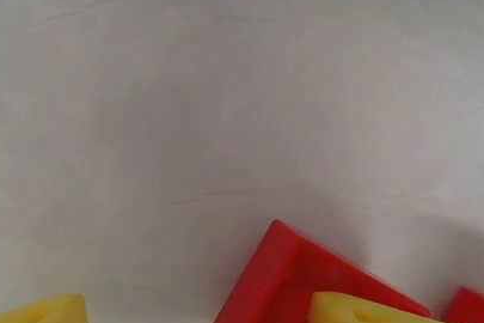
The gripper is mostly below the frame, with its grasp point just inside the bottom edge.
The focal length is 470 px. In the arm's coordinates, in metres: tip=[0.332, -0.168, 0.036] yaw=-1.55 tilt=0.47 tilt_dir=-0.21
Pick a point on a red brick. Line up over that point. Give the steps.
Red brick: at (277, 314)
Going straight down, the gripper lands at: (186, 290)
Gap right in the picture ~ 0.014 m
Gap up in the picture ~ 0.003 m
Picture right, in the arm's axes = (cos(yaw), sin(yaw)) = (cos(-1.55), sin(-1.55)) = (0.021, -1.000)
Picture up, in the arm's axes = (-sin(yaw), cos(yaw)) = (1.000, 0.021)
Move = gap right * picture right + gap up * picture up = 0.014 * (0.021, -1.000) + 0.003 * (1.000, 0.021) = (0.003, -0.014) m
Target = tip + move = (0.332, -0.168) + (0.003, -0.014) = (0.335, -0.182) m
Distance to move = sqrt(0.003**2 + (-0.014)**2) = 0.014 m
Lined up before moving (within 0.02 m)? 0.014 < 0.02, so yes
